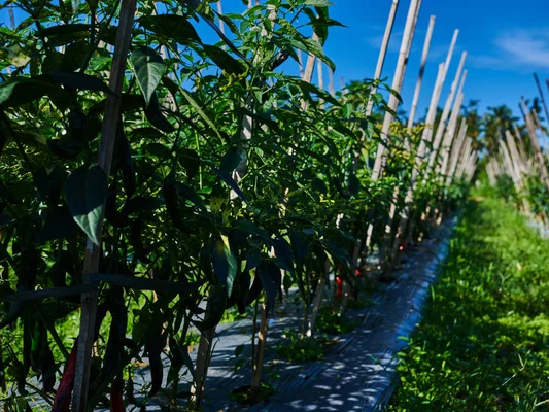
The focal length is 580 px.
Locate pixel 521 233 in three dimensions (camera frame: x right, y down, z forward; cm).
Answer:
(365, 40, 860)

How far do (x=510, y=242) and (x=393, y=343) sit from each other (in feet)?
16.6

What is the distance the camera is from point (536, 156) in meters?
10.1

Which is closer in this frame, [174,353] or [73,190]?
[73,190]

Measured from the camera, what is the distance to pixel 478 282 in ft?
16.8

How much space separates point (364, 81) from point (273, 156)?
78cm

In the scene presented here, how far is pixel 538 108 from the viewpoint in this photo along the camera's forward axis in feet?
120

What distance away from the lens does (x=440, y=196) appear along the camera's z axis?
911 centimetres

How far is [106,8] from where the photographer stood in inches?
41.7

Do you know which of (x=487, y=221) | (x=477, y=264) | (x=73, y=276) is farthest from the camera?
(x=487, y=221)

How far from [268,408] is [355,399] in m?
0.38

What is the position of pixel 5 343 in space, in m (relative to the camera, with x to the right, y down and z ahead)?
(-0.54, 0.28, 1.16)

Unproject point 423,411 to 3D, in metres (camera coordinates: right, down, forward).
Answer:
(0.58, 0.80, 2.27)

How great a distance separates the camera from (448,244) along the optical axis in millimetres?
7452

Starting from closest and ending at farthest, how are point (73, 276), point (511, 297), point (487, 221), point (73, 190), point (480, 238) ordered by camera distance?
point (73, 190)
point (73, 276)
point (511, 297)
point (480, 238)
point (487, 221)

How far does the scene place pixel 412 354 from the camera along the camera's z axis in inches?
118

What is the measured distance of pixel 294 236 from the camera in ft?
3.71

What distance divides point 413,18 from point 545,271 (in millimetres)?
3165

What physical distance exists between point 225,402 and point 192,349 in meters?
0.59

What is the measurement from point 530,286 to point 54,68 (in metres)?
4.82

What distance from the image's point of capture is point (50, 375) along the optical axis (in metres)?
1.12

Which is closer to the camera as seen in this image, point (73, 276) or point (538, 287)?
point (73, 276)

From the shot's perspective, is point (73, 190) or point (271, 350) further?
point (271, 350)
